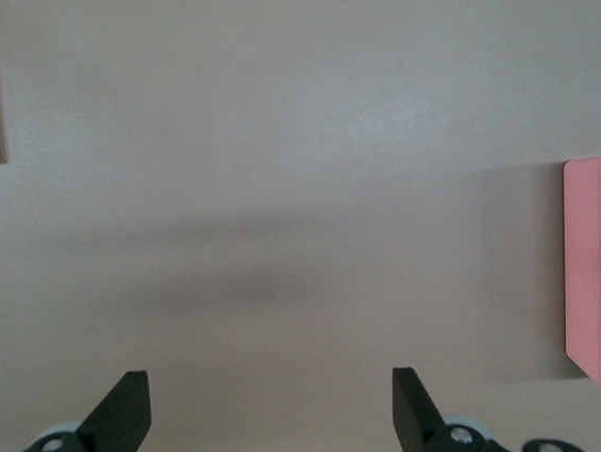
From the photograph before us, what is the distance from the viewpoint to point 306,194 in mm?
605

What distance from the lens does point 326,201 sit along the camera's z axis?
60.5 cm

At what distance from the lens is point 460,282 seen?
618 mm

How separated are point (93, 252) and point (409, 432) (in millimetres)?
608

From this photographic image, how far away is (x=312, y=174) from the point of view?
60.0cm

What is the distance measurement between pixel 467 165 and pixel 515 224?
113 millimetres

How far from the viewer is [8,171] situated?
611mm

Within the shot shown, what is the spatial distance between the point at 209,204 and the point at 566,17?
0.560 m

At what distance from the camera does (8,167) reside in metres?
0.610

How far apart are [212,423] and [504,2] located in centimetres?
75.6

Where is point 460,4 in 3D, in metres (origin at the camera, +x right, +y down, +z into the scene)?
(0.219, -0.303, 0.561)

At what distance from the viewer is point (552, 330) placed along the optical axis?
62.4 cm

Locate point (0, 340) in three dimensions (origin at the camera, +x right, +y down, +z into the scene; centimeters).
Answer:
(-47.6, 18.1, 64.9)

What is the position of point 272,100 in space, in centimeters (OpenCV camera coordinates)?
(-4.0, -17.8, 58.6)

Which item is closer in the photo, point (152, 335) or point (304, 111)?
point (304, 111)

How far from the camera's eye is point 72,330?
2.114 feet

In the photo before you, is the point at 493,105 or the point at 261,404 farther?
the point at 261,404

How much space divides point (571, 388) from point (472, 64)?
0.513m

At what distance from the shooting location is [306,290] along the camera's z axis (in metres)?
0.626

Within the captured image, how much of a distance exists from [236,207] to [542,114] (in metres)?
0.455

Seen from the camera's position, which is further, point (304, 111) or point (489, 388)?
point (489, 388)
